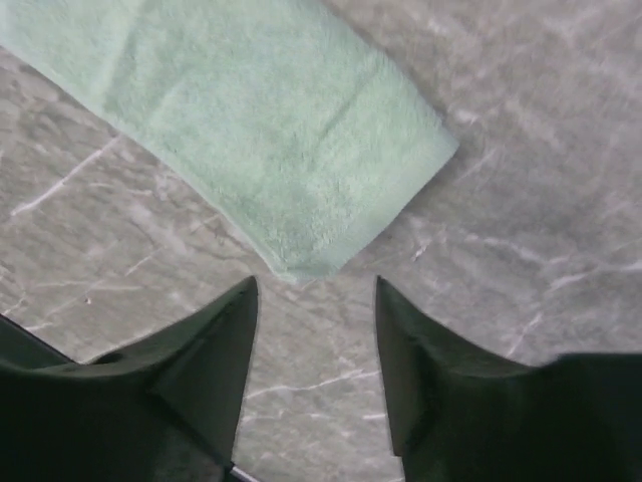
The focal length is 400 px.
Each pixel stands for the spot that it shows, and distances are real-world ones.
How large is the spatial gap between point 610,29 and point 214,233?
24.9cm

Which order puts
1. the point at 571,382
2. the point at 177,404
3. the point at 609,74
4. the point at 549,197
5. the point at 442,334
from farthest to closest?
the point at 549,197
the point at 609,74
the point at 442,334
the point at 177,404
the point at 571,382

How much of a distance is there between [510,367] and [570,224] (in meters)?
0.192

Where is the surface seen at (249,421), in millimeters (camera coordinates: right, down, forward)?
(-70, 159, 343)

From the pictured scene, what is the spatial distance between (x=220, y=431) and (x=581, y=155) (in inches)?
8.73

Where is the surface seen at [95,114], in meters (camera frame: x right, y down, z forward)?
(-0.147, -0.078, 0.247)

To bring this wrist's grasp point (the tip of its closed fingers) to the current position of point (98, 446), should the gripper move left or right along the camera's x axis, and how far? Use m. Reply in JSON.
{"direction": "left", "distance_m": 0.026}

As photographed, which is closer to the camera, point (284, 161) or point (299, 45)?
point (299, 45)

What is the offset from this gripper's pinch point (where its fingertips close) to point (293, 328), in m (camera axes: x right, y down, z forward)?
(-0.021, 0.048, 0.144)

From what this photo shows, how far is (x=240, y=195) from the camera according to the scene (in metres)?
0.254

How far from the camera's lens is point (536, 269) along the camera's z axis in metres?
0.244

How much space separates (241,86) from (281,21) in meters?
0.042

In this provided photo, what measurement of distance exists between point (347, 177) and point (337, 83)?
53 millimetres

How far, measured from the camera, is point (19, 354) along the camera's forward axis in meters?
0.351

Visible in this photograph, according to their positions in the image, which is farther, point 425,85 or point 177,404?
point 425,85

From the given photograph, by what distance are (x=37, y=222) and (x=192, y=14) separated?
19.4 cm

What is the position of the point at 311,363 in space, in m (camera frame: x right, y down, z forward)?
(-0.014, 0.096, 0.304)

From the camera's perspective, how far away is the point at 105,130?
250 millimetres

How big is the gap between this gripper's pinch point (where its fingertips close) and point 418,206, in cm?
11.4

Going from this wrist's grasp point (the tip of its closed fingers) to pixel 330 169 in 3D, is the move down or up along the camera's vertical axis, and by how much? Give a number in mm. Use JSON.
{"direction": "up", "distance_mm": 60}

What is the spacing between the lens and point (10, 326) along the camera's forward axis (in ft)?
1.115

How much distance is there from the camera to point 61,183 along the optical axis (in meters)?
0.272

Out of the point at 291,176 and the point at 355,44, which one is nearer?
the point at 355,44

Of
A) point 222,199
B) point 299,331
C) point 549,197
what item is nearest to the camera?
point 549,197

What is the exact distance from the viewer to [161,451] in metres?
0.067

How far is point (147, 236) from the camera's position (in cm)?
27.9

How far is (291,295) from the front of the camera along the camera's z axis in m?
0.281
